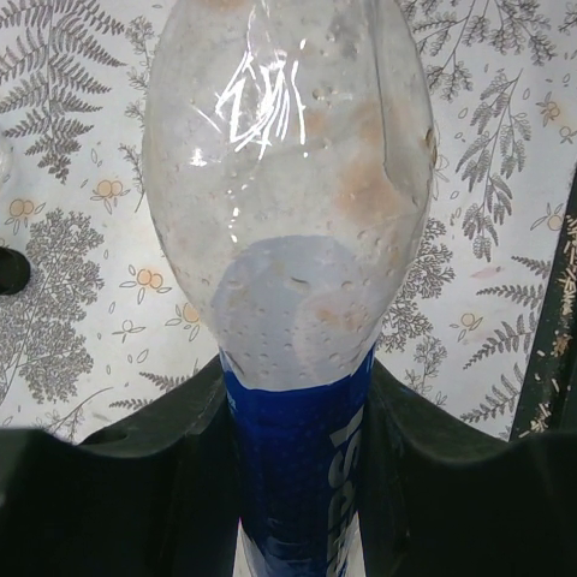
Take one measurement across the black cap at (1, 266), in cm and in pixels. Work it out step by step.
Actual size ~ 3.0 cm
Endpoints: (1, 248), (1, 295)
Apparent size = 295 - 248 = 47 px
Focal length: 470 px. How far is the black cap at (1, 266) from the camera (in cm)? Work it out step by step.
Distance from the camera = focal length * actual size / apparent size = 470 * 3.0 / 47 = 30.0 cm
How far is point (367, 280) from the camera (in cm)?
7.8
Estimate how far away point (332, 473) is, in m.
0.096
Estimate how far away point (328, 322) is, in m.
0.078
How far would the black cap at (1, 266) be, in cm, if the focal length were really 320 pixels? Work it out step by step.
Distance from the camera = focal length * actual size / apparent size = 320 * 3.0 / 47 = 20.4 cm
